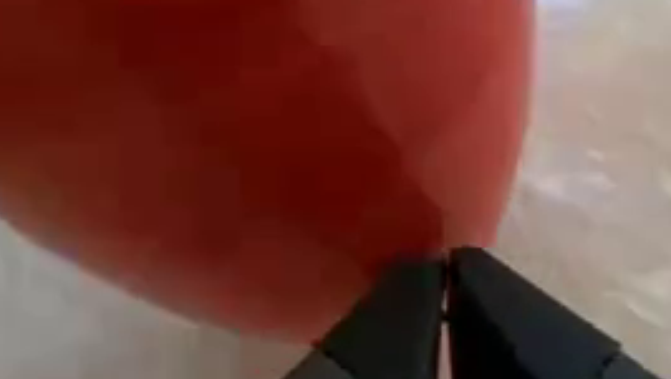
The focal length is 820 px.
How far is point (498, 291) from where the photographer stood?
0.089 m

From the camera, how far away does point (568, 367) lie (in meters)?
0.071

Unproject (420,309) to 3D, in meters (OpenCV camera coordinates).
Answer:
(0.009, 0.012, 0.085)

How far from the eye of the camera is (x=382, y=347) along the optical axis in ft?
0.249

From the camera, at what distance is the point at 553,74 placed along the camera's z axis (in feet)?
0.622

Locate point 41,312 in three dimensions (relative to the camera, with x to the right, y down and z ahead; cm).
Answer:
(-6.8, 2.8, 19.5)

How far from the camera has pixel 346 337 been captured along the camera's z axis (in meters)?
0.079

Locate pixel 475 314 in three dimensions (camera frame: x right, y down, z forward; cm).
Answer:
(1.5, 1.3, 8.5)

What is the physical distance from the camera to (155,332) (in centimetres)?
18.2

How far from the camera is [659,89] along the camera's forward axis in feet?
0.586

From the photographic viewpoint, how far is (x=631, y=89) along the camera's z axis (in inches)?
7.12

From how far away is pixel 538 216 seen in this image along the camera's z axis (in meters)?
0.171

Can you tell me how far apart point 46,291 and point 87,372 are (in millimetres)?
26
